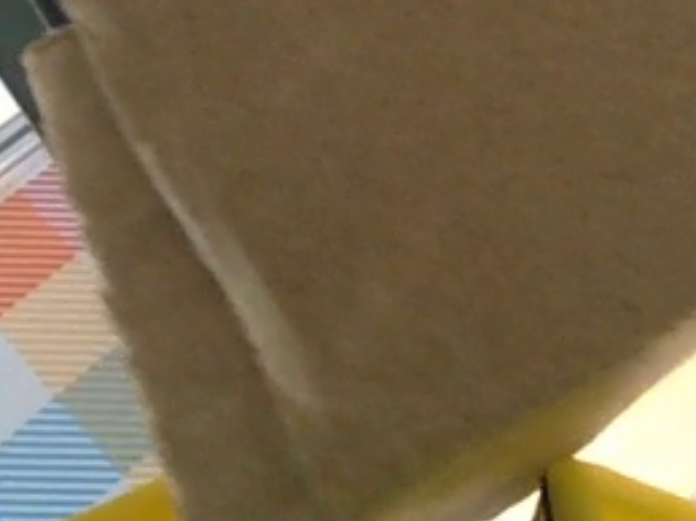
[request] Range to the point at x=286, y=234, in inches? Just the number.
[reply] 3.0
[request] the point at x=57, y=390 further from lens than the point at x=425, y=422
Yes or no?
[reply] yes
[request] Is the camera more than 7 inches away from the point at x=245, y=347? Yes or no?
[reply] no
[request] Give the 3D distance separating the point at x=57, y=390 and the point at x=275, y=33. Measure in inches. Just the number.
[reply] 33.3
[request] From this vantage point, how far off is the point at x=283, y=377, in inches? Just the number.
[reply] 2.9
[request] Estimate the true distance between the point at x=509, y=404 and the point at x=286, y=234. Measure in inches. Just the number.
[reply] 0.8
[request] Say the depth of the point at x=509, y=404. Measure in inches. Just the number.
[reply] 2.8
